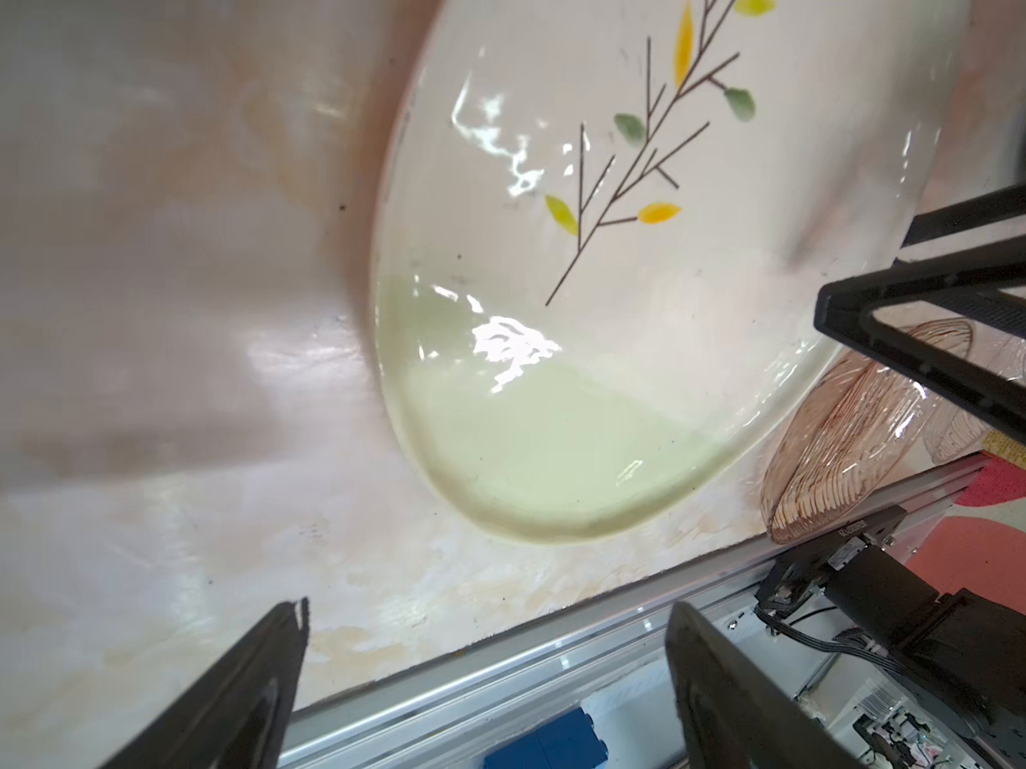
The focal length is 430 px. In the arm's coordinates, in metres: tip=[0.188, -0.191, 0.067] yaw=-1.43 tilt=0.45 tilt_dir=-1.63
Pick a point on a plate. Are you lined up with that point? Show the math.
Plate: pixel (649, 166)
Going straight down, the gripper lands at: (423, 483)
Error right in the picture ≈ 0.076 m
Error up in the picture ≈ 0.077 m
Picture right, in the arm's axes = (cos(yaw), sin(yaw)) = (cos(-1.43), sin(-1.43)) = (0.140, -0.990)
Picture up, in the arm's axes = (-sin(yaw), cos(yaw)) = (0.990, 0.140)
Move = error right × picture right + error up × picture up = 0.076 × (0.140, -0.990) + 0.077 × (0.990, 0.140) = (0.087, -0.064) m
Goal = tip + move = (0.188, -0.191) + (0.087, -0.064) = (0.275, -0.255) m
Distance to move = √(0.087² + (-0.064)²) = 0.108 m
Lined up (within 0.02 m)? 0.108 ≥ 0.02, so no
